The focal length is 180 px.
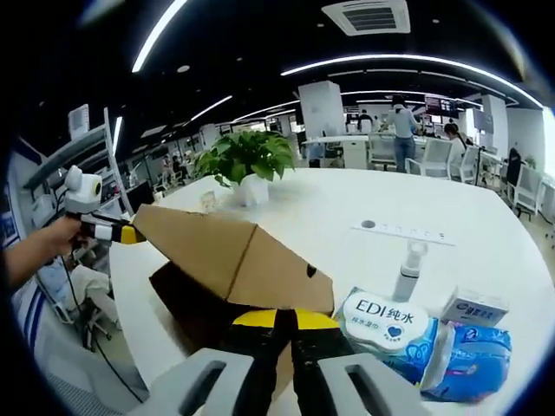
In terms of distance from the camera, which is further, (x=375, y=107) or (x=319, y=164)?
(x=375, y=107)

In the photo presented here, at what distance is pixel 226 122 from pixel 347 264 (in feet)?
21.478

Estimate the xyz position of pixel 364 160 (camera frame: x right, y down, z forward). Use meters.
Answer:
(1.294, -1.016, 2.698)

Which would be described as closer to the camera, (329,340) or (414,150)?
(329,340)

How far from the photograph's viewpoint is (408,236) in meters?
0.380

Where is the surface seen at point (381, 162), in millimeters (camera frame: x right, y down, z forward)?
(1599, -1009, 2666)

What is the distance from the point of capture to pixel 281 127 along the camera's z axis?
5538 millimetres

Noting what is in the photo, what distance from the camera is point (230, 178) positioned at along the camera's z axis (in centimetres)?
63.1

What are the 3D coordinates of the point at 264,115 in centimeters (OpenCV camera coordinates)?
(-70.4, -360.6, 540.4)

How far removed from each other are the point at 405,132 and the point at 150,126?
21.098 feet

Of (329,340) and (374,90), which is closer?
(329,340)

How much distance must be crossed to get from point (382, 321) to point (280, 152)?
0.614 meters

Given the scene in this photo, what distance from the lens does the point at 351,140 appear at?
8.743ft

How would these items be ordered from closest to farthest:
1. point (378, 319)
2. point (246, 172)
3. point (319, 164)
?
1. point (378, 319)
2. point (246, 172)
3. point (319, 164)

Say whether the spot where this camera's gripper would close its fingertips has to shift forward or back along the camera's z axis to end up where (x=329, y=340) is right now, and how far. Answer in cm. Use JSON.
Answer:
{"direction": "back", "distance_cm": 5.7}

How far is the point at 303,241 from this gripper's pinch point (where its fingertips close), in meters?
0.325

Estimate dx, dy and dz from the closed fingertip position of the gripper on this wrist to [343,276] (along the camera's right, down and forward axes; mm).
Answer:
(98, 47, 196)

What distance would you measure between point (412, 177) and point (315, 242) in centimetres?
70.1

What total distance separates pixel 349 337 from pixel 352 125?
5697 millimetres

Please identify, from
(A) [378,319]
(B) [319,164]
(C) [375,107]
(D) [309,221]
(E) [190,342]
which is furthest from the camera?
(C) [375,107]

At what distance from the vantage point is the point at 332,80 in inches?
163.97

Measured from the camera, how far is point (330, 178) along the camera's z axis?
0.884 metres

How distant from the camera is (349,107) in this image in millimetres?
5310

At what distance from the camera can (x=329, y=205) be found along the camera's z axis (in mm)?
601

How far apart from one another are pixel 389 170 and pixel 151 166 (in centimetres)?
681.5

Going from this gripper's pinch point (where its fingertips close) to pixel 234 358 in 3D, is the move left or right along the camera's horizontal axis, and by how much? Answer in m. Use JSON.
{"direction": "left", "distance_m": 0.030}

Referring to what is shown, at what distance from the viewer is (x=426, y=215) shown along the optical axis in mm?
437
